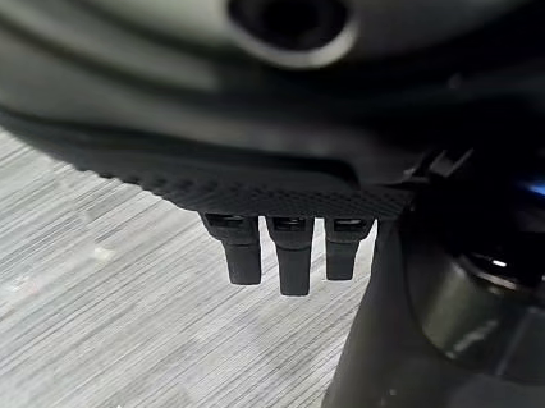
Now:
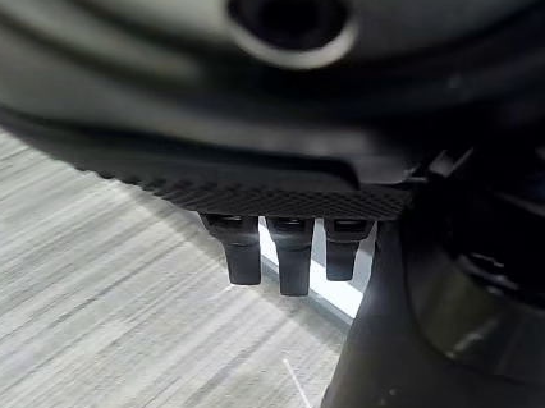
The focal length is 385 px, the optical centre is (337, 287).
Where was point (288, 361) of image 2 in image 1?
hidden
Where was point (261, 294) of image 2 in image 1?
hidden
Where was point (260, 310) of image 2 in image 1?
hidden
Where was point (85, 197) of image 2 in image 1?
hidden
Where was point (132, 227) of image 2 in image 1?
hidden
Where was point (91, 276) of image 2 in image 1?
hidden
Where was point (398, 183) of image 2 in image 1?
on the gripper
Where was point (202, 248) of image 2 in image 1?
hidden
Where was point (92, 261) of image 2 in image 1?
hidden
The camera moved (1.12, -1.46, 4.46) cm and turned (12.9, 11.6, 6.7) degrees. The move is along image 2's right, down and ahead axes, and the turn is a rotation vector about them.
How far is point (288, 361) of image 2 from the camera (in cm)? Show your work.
Match in image 1: hidden, so can't triangulate
Estimated depth ≈ 56.2 cm
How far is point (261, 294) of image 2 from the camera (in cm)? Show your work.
Match in image 1: hidden, so can't triangulate
Estimated depth ≈ 63.2 cm
